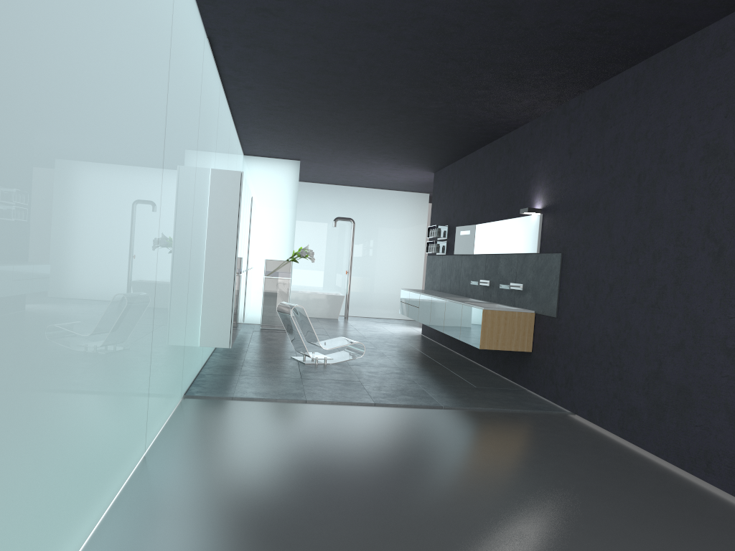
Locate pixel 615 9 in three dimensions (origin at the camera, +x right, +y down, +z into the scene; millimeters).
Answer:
(2048, -2310, 5254)

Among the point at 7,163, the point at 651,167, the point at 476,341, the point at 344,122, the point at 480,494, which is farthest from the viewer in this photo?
the point at 344,122

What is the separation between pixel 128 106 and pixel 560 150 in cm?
605

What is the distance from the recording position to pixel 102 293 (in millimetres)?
3276

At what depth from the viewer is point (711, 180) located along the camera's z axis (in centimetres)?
526

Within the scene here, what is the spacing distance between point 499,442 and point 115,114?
4.33m

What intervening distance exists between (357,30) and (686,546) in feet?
16.7

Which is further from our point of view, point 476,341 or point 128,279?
point 476,341

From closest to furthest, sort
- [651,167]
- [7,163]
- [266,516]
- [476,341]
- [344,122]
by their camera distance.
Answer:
[7,163], [266,516], [651,167], [476,341], [344,122]

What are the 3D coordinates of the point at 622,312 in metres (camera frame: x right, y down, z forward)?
(2.59, 0.23, 6.46)

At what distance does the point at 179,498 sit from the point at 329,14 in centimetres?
432

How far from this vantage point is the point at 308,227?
18303 mm

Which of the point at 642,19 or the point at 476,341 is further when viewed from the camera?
the point at 476,341

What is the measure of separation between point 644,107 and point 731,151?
4.76 feet

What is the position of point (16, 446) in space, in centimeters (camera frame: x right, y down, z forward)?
(-126, 56, 228)

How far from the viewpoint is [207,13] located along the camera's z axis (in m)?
6.03

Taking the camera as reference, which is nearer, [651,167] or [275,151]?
[651,167]

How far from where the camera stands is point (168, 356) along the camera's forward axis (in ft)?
18.3

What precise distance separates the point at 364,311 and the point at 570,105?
11371 millimetres

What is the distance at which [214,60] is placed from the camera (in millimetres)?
7399

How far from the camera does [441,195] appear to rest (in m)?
14.1

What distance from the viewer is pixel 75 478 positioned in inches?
119

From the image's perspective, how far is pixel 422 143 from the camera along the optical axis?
11.4 metres
